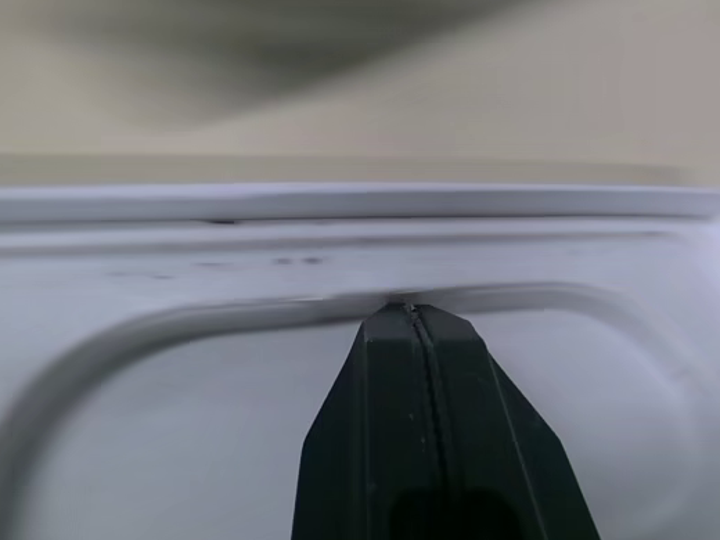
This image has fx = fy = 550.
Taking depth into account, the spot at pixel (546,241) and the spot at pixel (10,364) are 10.0 cm apart.
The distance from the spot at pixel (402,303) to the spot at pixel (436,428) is 3.2 cm.
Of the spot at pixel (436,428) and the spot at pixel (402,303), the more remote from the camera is the spot at pixel (402,303).
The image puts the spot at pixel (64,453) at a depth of 8.0 cm.
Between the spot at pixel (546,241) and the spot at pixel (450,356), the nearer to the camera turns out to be the spot at pixel (450,356).
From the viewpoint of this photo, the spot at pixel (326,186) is 9.6 cm away.
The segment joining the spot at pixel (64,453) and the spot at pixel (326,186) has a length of 5.9 cm.
